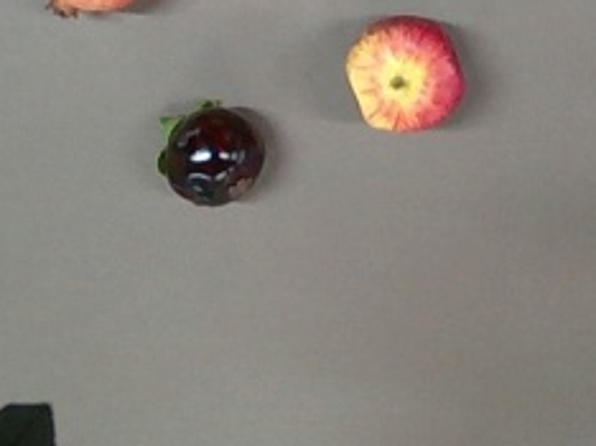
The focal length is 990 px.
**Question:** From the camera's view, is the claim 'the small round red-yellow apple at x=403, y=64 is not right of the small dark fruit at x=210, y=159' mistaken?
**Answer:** yes

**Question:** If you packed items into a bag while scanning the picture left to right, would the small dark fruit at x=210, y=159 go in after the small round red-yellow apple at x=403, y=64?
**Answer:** no

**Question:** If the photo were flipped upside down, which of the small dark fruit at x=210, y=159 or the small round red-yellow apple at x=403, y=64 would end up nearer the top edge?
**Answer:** the small dark fruit

